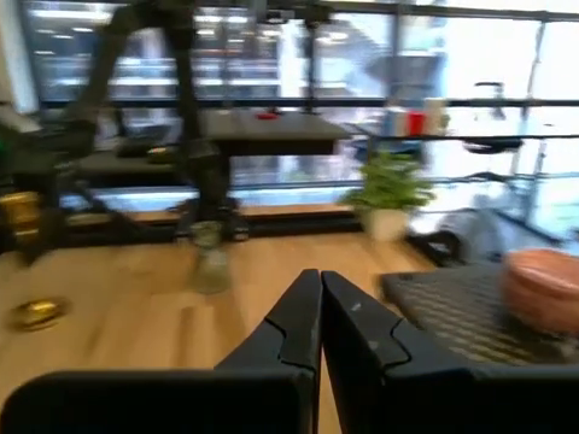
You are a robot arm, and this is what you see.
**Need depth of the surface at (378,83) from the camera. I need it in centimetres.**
374.2

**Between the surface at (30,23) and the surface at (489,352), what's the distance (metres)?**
3.884

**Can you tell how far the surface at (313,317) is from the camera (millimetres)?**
75

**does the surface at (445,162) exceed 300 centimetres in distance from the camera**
yes

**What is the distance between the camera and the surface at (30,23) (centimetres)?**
304.1

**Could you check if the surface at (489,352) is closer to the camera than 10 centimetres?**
no

